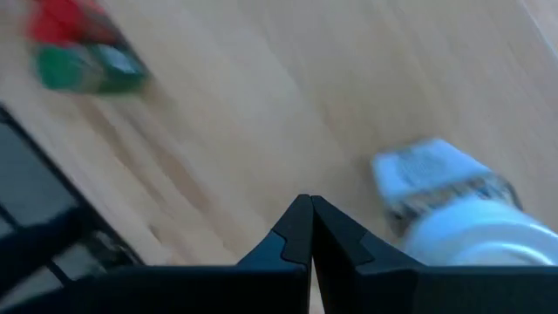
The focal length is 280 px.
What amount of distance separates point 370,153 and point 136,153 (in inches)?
13.33

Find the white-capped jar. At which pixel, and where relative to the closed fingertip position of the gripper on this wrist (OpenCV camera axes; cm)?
(453, 219), offset (3.9, -0.1, -2.6)

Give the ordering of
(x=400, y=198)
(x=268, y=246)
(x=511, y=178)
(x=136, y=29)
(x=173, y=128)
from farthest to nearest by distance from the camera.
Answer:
(x=173, y=128) > (x=136, y=29) > (x=511, y=178) > (x=400, y=198) > (x=268, y=246)

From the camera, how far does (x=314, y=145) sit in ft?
0.607

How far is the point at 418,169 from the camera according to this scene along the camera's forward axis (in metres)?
0.130

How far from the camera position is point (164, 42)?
193 millimetres

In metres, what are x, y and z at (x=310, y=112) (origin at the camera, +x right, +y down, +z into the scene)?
(0.017, -0.029, 0.181)

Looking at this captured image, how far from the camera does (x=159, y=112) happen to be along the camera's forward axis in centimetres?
37.1

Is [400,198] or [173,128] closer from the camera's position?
[400,198]

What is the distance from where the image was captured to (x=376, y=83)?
16.9 centimetres

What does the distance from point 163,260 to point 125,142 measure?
0.185m

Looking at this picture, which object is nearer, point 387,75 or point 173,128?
point 387,75

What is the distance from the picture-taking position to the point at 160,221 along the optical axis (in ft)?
1.354

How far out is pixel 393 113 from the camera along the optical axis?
0.558 feet

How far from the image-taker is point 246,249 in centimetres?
39.2

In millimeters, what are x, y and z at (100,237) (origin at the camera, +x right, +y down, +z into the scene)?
(-278, 120, 424)

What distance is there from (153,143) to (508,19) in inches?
15.11
